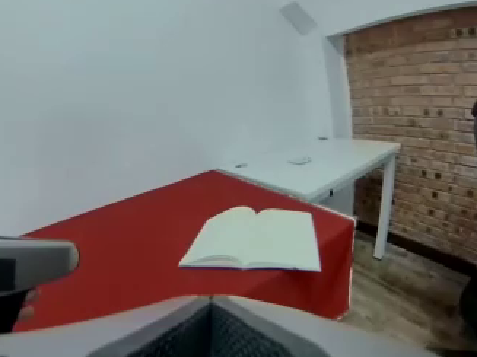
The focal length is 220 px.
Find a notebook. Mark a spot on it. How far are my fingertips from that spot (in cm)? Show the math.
Where the fingertips would meet: pixel (193, 292), depth ≈ 10.7 cm
Notebook: pixel (258, 236), depth ≈ 49.6 cm
Forward = object depth - fingertip depth = 49.6 - 10.7 = 38.9 cm
Right of the fingertips ≈ 12.6 cm
Down from the fingertips ≈ 5.7 cm
Total distance = √(forward² + right² + down²) = √(38.9² + 12.6² + 5.7²) = 41.3 cm
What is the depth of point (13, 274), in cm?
9.9
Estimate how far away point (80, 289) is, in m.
0.46
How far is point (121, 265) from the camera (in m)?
0.52
